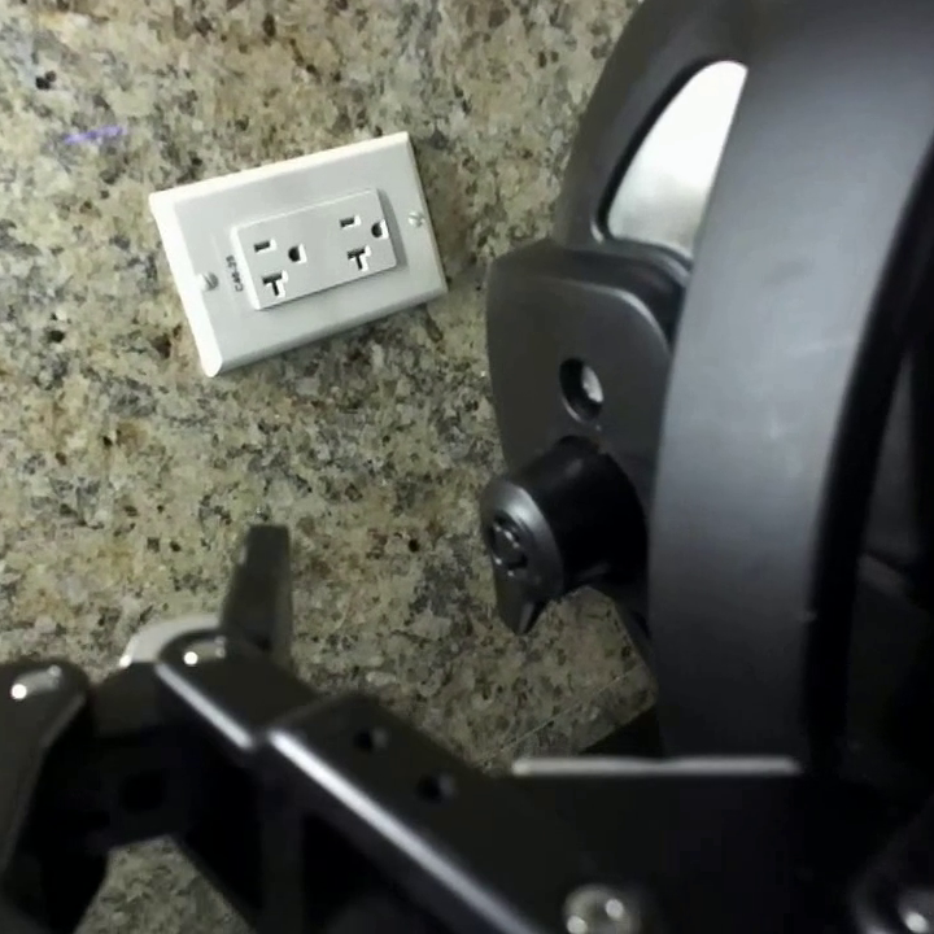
Q: Grasp planning: width of the white outlet at (296, 238)? Answer in millimetres. No need to be exact. Leave out the unit.
A: 70
